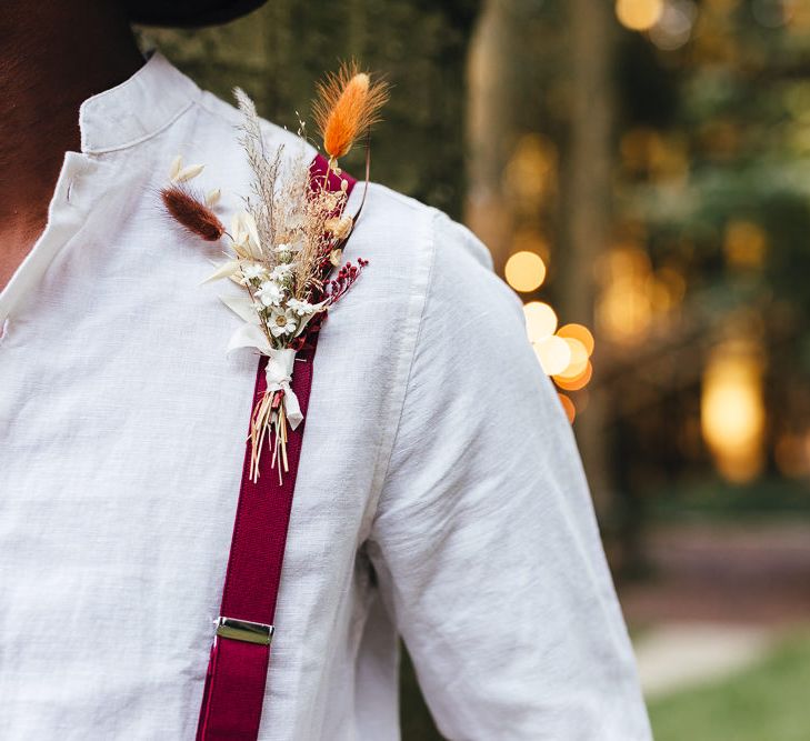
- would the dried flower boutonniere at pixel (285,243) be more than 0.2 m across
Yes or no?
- no
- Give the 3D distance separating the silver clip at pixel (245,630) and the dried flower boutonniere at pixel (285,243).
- 0.219 m
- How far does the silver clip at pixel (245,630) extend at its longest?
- 0.031 m
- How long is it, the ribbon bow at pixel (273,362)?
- 0.080 m
